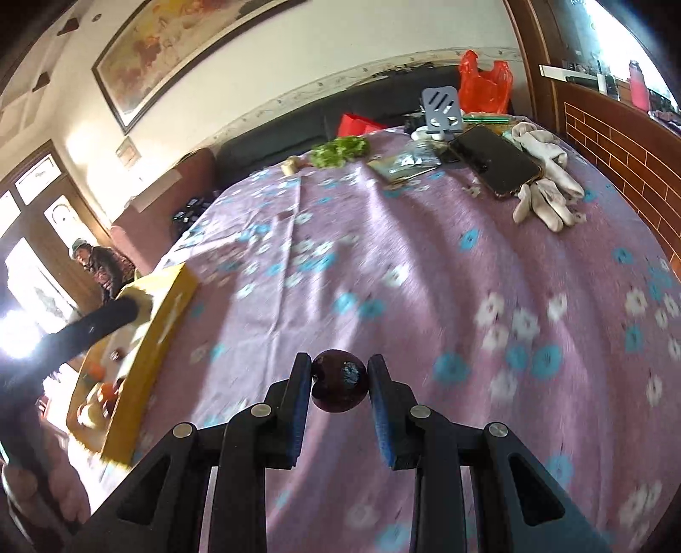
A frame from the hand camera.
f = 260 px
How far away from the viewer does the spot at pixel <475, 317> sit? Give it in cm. 17.2 cm
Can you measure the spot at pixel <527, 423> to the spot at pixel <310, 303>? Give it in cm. 20.9 cm
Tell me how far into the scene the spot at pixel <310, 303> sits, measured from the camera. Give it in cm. 25.2 cm
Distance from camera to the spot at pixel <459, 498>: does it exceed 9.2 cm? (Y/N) N
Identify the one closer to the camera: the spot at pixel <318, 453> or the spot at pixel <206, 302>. the spot at pixel <318, 453>
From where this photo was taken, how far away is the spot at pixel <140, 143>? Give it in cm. 156.0 cm
